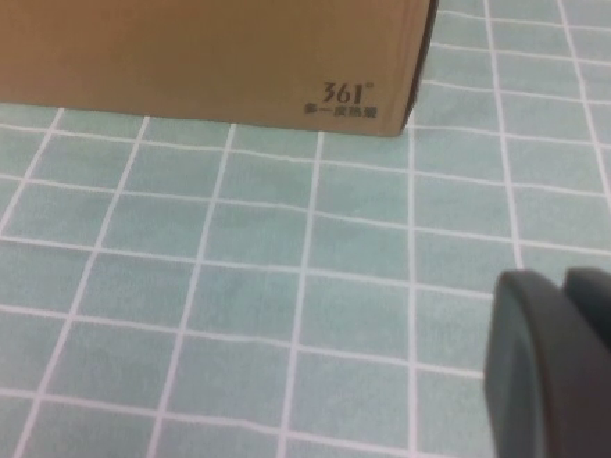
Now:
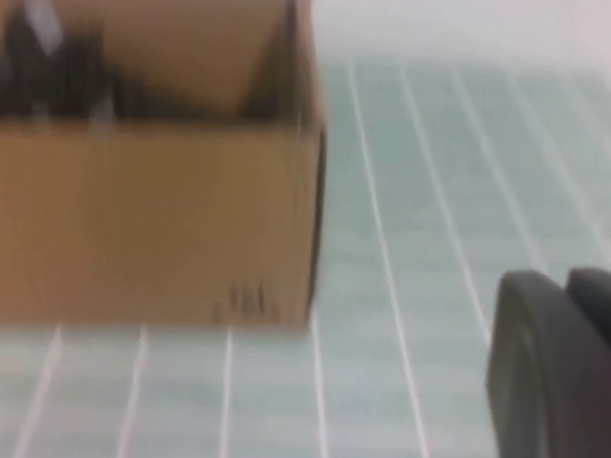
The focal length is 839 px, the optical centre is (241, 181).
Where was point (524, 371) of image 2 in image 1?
on the gripper
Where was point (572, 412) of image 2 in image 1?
on the gripper
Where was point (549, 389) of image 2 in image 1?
on the gripper
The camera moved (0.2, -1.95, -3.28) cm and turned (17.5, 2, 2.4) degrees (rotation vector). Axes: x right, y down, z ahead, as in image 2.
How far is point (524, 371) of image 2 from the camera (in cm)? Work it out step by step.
In image 1: it moves with the camera, so can't triangulate
Estimated depth ≈ 9.3 cm
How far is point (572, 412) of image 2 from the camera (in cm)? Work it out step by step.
In image 1: it moves with the camera, so can't triangulate
Estimated depth ≈ 8.1 cm
